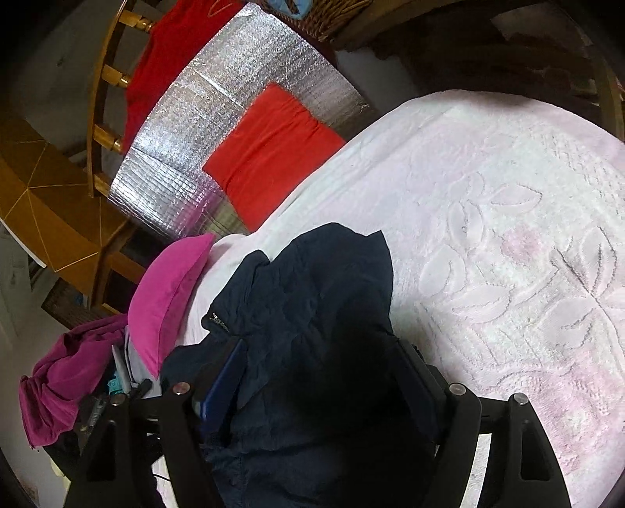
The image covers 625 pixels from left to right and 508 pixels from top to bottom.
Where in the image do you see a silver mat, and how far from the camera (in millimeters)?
(234, 78), 568 millimeters

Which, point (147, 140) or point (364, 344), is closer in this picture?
point (364, 344)

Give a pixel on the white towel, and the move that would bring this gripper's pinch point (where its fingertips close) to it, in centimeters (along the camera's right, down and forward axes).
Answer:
[508, 235], offset (16.5, -7.0, 2.7)

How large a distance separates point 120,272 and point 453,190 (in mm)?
1104

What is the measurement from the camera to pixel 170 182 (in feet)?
2.542

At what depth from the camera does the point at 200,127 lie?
66.6 cm

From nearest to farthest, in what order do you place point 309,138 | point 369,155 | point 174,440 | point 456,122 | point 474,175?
point 174,440
point 474,175
point 456,122
point 369,155
point 309,138

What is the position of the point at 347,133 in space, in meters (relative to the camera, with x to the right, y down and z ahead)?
(0.111, -0.505, 0.756)

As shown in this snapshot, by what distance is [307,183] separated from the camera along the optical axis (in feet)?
1.791

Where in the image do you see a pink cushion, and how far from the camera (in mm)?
[168, 293], 496 mm

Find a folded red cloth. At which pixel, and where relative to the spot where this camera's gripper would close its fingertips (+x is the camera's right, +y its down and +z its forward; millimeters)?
(270, 152), offset (-139, -395, 510)

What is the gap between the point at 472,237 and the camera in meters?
0.185

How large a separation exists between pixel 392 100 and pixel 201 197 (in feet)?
2.715

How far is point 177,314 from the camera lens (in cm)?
53.1

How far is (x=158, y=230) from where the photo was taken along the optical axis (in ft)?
2.930

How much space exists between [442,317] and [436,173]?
0.193 meters

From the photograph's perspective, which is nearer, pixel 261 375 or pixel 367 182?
pixel 261 375

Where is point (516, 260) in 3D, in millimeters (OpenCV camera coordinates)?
(161, -10, 142)

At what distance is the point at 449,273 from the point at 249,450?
270mm

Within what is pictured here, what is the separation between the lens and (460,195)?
216 millimetres

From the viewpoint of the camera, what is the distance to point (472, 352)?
14.1cm
